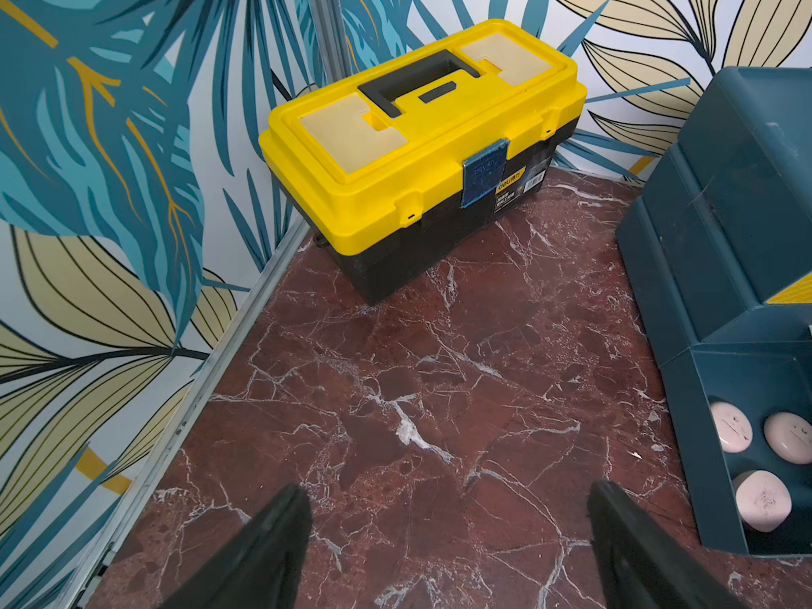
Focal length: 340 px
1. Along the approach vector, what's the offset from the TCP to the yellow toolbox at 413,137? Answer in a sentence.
Only counting the approach direction, the yellow toolbox at 413,137 is forward of the fingertip plane by 29.8 centimeters.
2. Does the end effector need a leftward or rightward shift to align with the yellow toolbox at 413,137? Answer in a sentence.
Relative to my fingers, the yellow toolbox at 413,137 is on my left.
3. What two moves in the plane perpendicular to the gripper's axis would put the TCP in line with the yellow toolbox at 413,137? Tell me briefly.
It's 3.3 centimeters left and 7.3 centimeters up.
